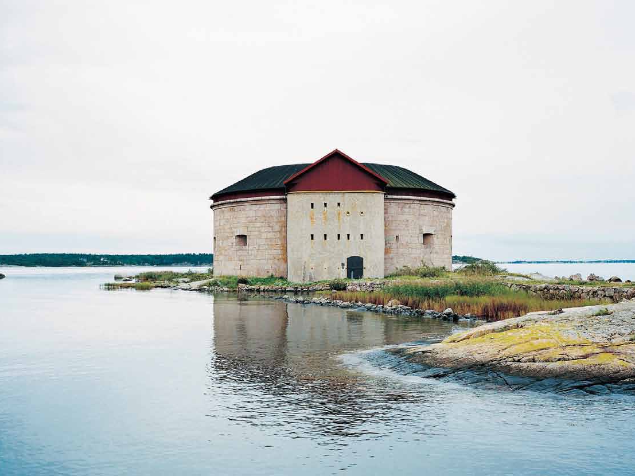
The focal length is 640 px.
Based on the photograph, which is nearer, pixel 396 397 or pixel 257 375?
pixel 396 397

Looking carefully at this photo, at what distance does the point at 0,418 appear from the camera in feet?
30.3

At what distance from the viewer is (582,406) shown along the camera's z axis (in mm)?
8969

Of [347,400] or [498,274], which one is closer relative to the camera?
[347,400]

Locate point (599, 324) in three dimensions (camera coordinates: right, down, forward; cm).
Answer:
(538, 165, 1202)

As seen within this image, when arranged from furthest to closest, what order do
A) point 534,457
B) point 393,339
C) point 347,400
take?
point 393,339 → point 347,400 → point 534,457

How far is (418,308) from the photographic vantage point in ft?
77.7

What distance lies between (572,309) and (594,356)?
3950 millimetres

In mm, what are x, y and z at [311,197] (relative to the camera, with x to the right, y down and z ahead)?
(-373, -2451, 38685)

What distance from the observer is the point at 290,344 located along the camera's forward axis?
15839 mm

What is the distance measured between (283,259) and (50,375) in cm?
2981

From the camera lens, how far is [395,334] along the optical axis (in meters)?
17.4

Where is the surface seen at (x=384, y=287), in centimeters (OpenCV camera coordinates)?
(339, 247, 3207)

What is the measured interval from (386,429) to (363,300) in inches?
811

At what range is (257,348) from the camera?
15268mm

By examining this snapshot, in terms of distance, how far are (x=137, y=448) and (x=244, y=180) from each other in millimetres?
39954

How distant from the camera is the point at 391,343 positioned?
15.5 metres

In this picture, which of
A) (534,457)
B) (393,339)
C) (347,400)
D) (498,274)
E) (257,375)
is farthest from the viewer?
(498,274)

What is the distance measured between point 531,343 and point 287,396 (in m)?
4.49

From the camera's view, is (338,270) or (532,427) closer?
(532,427)

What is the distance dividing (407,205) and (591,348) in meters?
32.0

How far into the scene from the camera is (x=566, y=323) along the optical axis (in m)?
12.5

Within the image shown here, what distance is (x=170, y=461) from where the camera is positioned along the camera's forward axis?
737 centimetres
